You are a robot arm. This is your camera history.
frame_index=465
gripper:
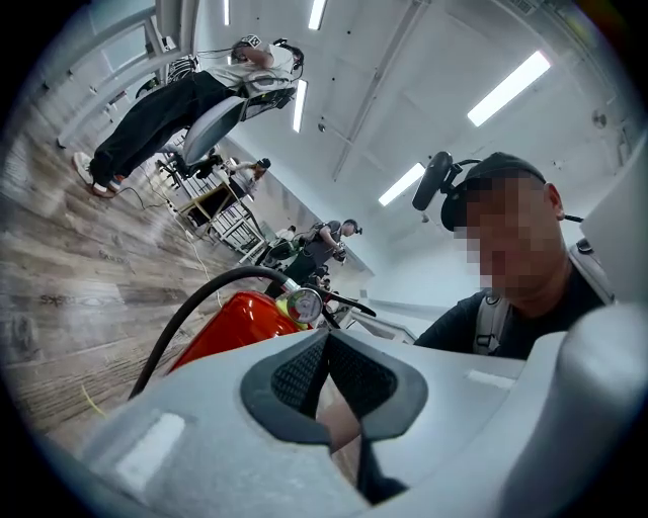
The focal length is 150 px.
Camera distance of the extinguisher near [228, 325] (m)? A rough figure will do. 0.1 meters.
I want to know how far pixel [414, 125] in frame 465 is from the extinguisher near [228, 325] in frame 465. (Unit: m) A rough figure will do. 3.1 meters.
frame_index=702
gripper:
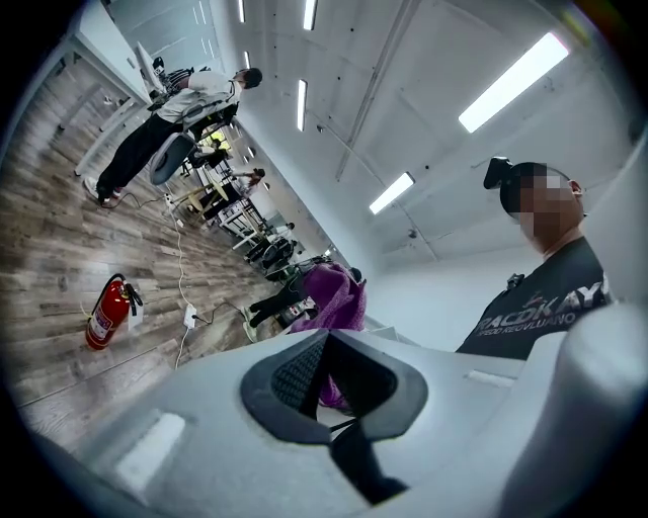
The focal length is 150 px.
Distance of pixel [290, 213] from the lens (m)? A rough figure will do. 4.5 meters.
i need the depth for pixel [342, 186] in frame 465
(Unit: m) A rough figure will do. 4.0 meters.
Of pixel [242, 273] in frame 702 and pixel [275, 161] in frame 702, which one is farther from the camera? Pixel [275, 161] in frame 702.
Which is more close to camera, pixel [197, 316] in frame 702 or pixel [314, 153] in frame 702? Pixel [197, 316] in frame 702.
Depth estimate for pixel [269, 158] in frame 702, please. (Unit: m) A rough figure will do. 3.8 meters.
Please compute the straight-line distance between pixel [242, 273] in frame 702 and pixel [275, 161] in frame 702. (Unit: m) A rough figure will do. 3.2 meters.
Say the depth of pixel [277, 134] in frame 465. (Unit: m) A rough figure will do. 3.5 meters.
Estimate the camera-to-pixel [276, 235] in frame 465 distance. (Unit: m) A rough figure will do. 3.6 meters.
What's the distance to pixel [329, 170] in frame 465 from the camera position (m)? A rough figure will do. 3.9 meters.
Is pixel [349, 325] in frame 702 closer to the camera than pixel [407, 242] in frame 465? Yep.
